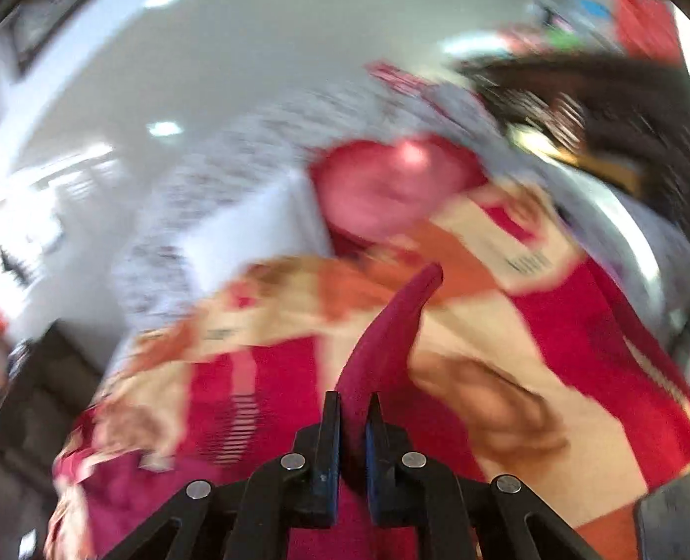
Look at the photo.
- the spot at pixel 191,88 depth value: 83.6 cm
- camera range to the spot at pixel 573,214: 39.2 cm
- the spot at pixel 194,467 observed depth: 24.8 cm
